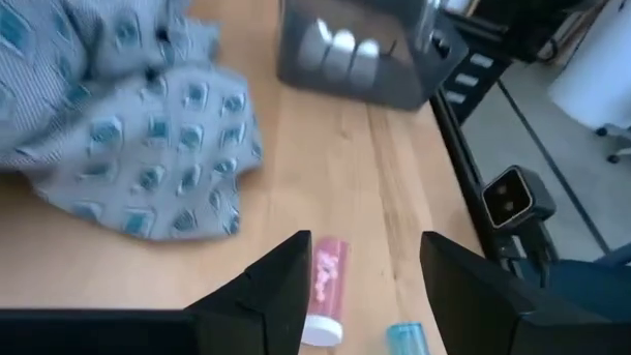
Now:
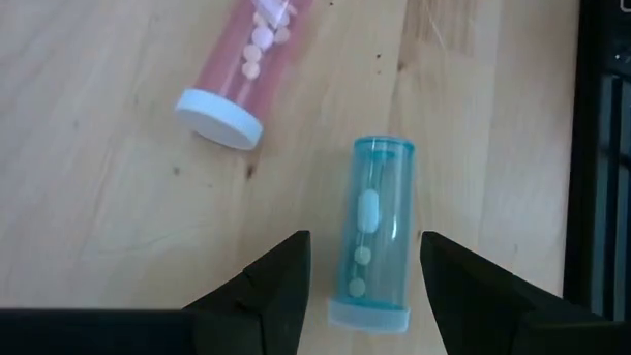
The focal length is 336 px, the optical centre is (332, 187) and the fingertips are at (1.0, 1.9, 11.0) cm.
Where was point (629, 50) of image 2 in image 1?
[507, 244]
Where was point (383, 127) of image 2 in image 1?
[397, 317]
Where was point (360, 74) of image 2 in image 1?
[375, 286]
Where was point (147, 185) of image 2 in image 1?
out of view
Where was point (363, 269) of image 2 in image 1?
out of view
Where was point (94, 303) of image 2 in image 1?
out of view
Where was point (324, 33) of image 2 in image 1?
[351, 268]
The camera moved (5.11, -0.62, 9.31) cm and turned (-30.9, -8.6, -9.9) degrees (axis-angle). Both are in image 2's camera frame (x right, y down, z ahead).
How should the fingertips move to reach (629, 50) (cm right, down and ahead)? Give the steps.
Match in image 1: (507, 244)
Lens distortion: small
With the camera's turn undone = (507, 244) rotated by (30.9, 8.6, 9.9) degrees = (587, 93)
Shift in y = 93 - 50 = 43 px
Pixels from centre = 93 - 187 = -94 px
Depth = (focal length * move down - pixels from centre * move ahead) / shift = (336 * (-0.62) - (-94) * 9.31) / 43 = (-208.32 - (-875.14)) / 43 = 666.82 / 43 = 15.5 cm
Right of the camera ~ 13.9 cm
Down from the camera ~ -6.4 cm
From the fingertips = (right, down, depth) - fingertips = (13.9, -6.4, 15.5) - (1.0, 1.9, 11.0) = (12.9, -8.3, 4.5) cm
Between the fingers? no
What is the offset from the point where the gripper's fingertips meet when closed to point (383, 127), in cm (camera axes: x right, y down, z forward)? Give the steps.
Match in image 1: (397, 317)
Lens distortion: small
With the camera's turn undone = (397, 317) rotated by (30.9, 8.6, 9.9) degrees = (439, 144)
Shift in x = 439 - 383 = 56 px
Pixels from centre = 439 - 332 = 107 px
Depth = (focal length * move right - pixels from centre * move ahead) / shift = (336 * 5.11 - 107 * 9.31) / 56 = (1716.96 - 996.17) / 56 = 720.79 / 56 = 12.9 cm
Right of the camera = (x - centre x) * depth / focal length = (383 - 332) * 12.9 / 336 = 2.0 cm
Down from the camera = (y - centre y) * depth / focal length = (127 - 187) * 12.9 / 336 = -2.3 cm
From the fingertips = (right, down, depth) - fingertips = (2.0, -2.3, 12.9) - (1.0, 1.9, 11.0) = (1.0, -4.2, 1.9) cm
Between the fingers? no
